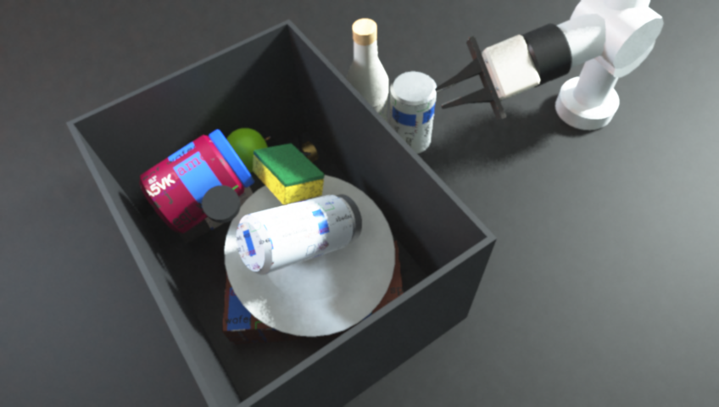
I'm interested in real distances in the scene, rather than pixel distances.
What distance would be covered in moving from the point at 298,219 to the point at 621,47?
0.411 meters

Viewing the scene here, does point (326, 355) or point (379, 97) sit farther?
point (379, 97)

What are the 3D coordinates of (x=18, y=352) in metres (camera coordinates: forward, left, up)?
(0.700, 0.449, -0.196)

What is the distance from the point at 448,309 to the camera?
1.998 feet

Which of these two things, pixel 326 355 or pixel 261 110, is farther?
pixel 261 110

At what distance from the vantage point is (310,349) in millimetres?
684

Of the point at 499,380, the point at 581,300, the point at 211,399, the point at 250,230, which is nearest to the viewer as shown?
the point at 211,399

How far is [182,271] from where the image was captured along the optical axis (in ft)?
2.459

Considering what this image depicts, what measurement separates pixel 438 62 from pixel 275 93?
334 millimetres

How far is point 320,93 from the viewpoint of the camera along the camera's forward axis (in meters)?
0.722

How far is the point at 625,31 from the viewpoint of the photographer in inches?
23.26

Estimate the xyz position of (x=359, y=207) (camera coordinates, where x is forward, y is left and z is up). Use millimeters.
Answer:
(701, -1, -5)

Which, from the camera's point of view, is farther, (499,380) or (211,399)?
(499,380)

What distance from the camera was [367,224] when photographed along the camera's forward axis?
69.5 centimetres

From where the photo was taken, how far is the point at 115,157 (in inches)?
26.98

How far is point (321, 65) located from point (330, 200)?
0.172 m

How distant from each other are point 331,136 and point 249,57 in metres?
0.162

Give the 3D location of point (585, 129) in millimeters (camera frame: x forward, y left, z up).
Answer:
(854, -363, 119)

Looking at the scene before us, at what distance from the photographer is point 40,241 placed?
788 mm

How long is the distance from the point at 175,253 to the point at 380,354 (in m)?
0.356

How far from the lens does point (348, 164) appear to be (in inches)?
30.78

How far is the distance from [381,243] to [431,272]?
0.271ft

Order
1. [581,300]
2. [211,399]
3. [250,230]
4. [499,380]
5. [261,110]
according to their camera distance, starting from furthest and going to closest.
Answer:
[261,110] → [581,300] → [499,380] → [250,230] → [211,399]
